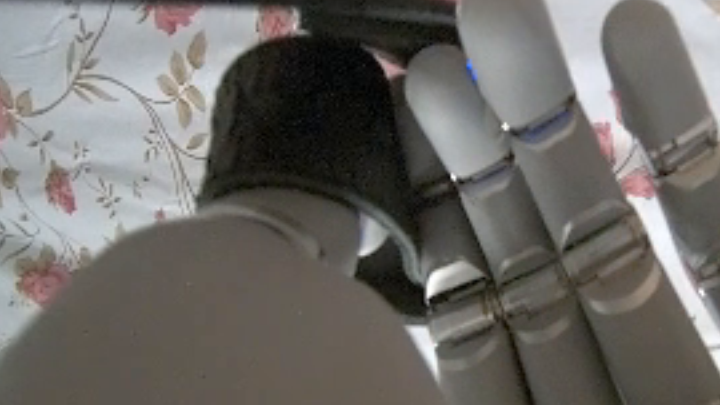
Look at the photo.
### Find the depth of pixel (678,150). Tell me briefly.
From the lens, pixel (678,150) is about 10.0 centimeters away.

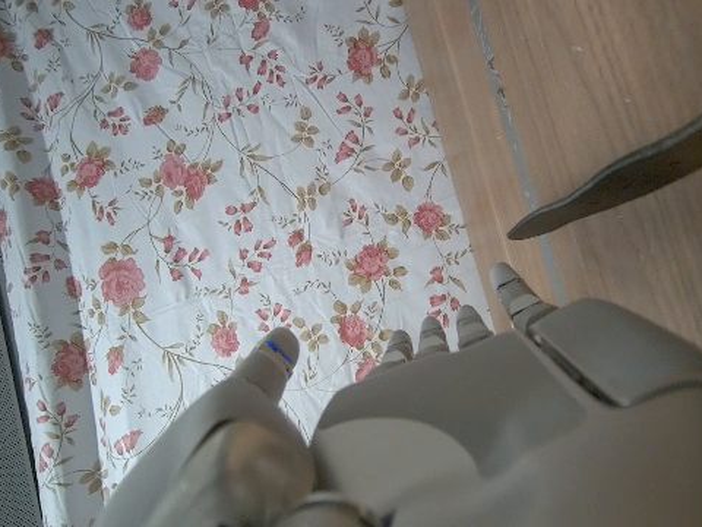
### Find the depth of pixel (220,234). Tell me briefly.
From the lens, pixel (220,234) is about 60.6 centimeters away.

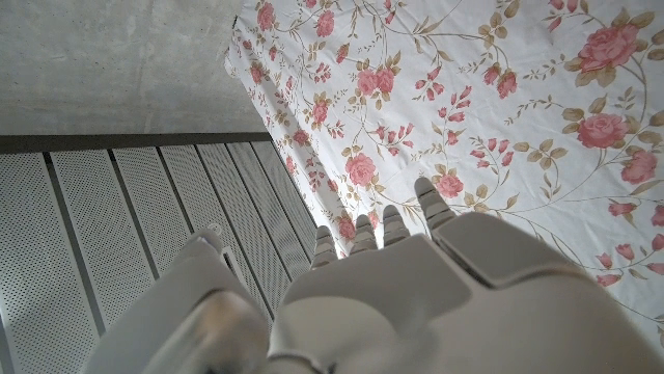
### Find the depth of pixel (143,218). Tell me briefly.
From the lens, pixel (143,218) is about 108.7 centimeters away.

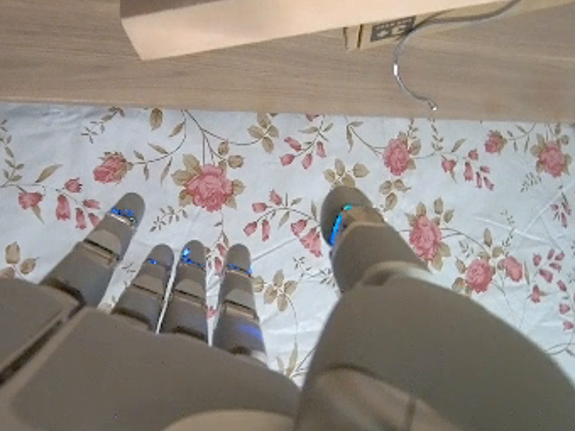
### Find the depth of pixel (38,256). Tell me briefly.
From the lens, pixel (38,256) is about 39.2 centimeters away.

